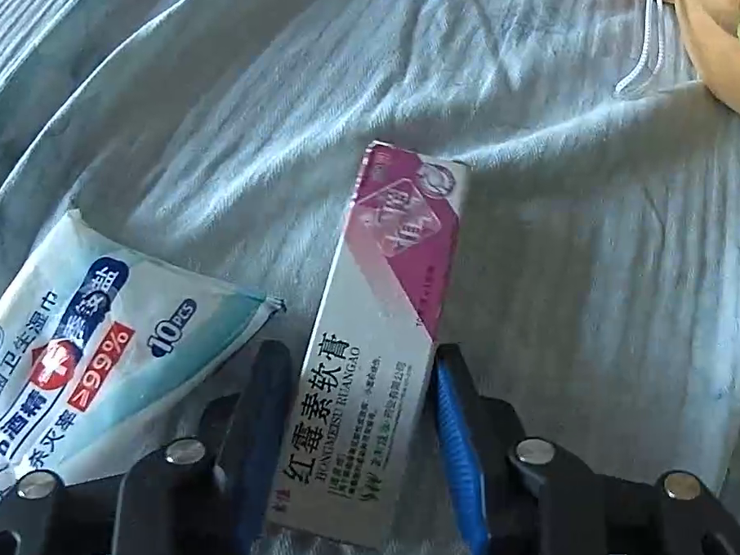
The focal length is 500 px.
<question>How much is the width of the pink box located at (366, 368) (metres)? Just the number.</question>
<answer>0.028</answer>
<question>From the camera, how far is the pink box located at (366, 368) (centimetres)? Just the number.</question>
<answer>10.9</answer>
